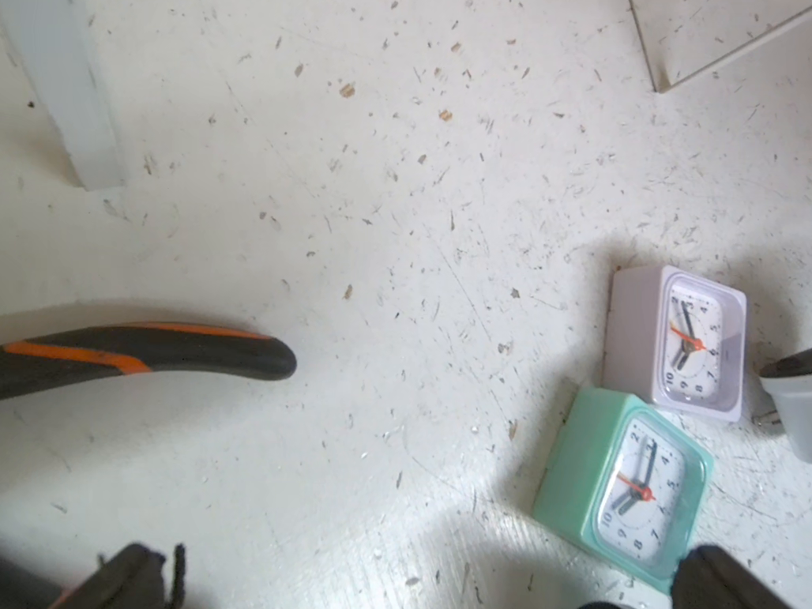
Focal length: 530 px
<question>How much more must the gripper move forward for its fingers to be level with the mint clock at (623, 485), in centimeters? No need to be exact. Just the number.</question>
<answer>9</answer>
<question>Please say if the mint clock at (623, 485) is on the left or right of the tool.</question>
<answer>right</answer>
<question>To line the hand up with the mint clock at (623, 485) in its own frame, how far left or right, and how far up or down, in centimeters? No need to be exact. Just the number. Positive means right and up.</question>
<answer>[8, -8]</answer>
